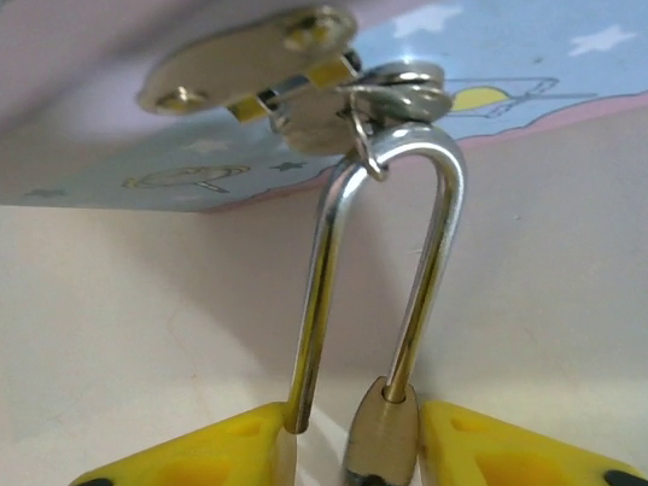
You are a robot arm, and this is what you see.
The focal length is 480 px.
**Question:** Identify the one closer to the camera: point [301, 203] or point [53, 158].
(A) point [301, 203]
(B) point [53, 158]
**Answer:** (B)

**Question:** What's the depth of the padlock near [380, 450] in this frame?
(A) 35.8 cm
(B) 73.5 cm
(C) 8.5 cm
(D) 17.4 cm
**Answer:** (C)

**Question:** Does the camera see point [229, 482] at a greater distance than point [414, 420]?
(A) No
(B) Yes
**Answer:** (A)

**Question:** distance from camera to point [512, 235]?
(A) 1.5 cm
(B) 2.7 cm
(C) 5.0 cm
(D) 9.1 cm
**Answer:** (D)

**Question:** Give me the direct distance from the padlock near [380, 450] to point [229, 482].
(A) 3.2 cm
(B) 6.8 cm
**Answer:** (A)

**Question:** From this vantage point, how far off is point [378, 399]?
(A) 16.9 cm
(B) 9.0 cm
**Answer:** (B)

